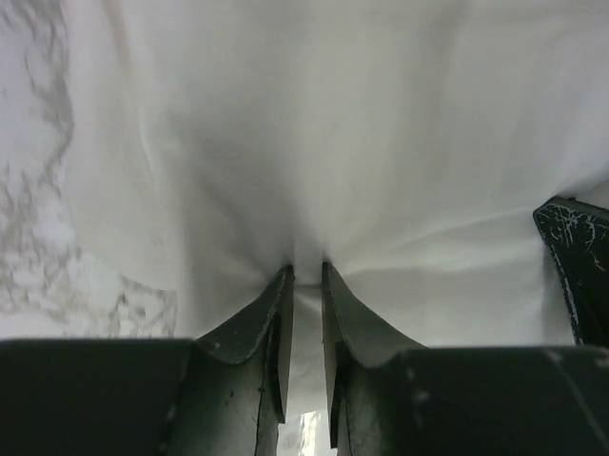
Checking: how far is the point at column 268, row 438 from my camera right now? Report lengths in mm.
70 mm.
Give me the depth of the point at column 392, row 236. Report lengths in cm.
14.9 cm.
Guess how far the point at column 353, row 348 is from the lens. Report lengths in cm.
7.3 cm.
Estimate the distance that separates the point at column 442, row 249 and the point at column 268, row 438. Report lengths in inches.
4.4 in.
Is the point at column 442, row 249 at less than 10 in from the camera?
Yes.
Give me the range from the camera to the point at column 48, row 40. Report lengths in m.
0.111 m.
